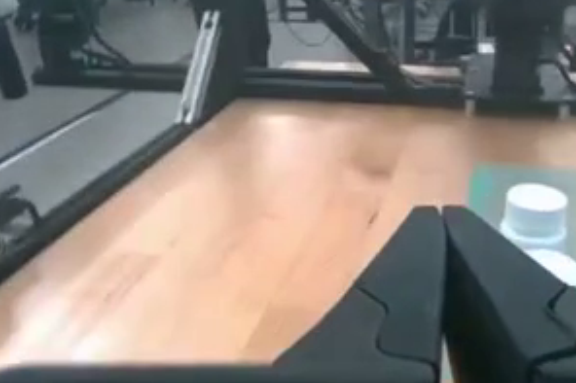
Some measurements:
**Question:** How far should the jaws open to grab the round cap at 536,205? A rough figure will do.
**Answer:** 4 cm

